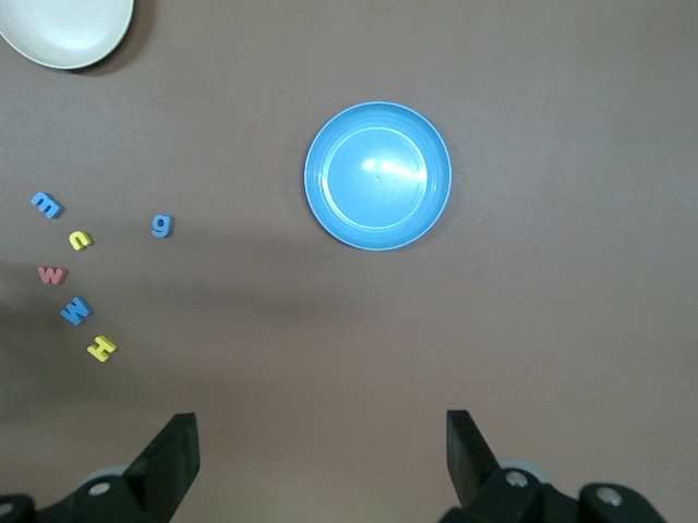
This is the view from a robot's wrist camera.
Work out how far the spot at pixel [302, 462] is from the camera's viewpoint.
Approximately 26 inches.
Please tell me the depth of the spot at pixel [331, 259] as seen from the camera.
Around 24 inches.
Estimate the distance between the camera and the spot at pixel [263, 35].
About 22 inches.
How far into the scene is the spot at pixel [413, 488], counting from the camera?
Maybe 26 inches.
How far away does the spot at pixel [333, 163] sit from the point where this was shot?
It's about 23 inches away.
